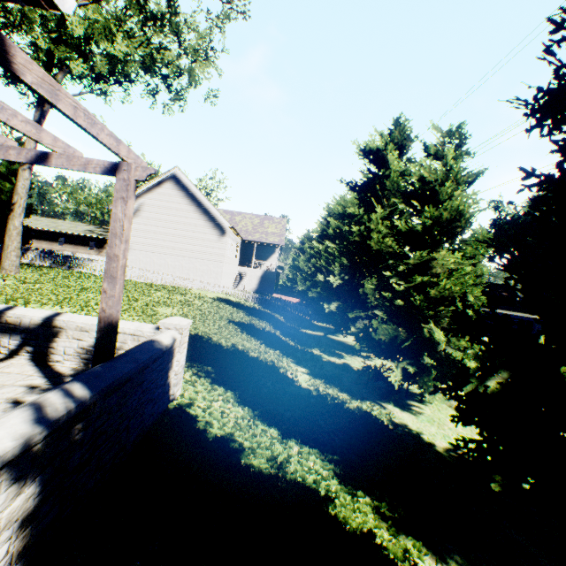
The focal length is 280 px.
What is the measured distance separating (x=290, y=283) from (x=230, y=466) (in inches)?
1727

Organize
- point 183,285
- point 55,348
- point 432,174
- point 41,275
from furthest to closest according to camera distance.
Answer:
point 183,285, point 41,275, point 432,174, point 55,348

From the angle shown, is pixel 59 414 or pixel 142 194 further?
pixel 142 194

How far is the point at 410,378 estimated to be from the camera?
28.2 feet

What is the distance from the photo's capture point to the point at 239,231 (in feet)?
120

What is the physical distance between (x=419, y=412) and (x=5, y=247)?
70.1ft

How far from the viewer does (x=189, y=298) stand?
58.6 ft

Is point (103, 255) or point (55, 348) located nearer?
point (55, 348)

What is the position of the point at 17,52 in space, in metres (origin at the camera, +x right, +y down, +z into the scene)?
(-1.65, -1.43, 1.76)

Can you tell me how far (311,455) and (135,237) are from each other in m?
25.7

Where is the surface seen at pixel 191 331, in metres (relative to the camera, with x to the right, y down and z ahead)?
(-3.52, 1.85, 10.88)

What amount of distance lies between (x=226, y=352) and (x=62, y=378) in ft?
18.0

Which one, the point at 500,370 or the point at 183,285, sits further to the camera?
the point at 183,285

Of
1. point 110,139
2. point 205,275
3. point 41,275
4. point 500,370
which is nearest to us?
point 110,139

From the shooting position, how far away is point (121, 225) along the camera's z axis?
317 centimetres

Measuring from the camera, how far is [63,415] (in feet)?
6.93

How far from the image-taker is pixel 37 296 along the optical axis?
10711 mm

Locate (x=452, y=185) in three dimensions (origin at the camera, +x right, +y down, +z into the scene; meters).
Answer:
(5.08, -2.93, 8.48)

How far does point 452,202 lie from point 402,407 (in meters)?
6.77

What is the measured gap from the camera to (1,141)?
3.32 metres

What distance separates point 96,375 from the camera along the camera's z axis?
2.71 meters

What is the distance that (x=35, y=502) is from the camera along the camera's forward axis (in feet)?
6.55

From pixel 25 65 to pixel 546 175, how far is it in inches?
235
